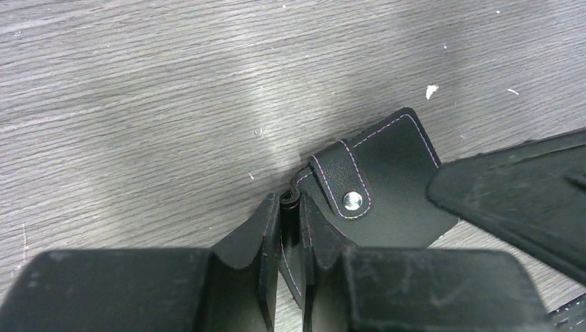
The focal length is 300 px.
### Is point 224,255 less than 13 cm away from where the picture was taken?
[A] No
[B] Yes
B

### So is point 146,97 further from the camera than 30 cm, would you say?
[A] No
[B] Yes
A

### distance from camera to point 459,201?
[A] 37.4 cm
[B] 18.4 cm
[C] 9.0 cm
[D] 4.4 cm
C

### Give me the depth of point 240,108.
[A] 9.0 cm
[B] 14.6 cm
B

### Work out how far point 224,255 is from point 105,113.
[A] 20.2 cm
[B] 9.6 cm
B

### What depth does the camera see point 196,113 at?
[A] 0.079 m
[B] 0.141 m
B

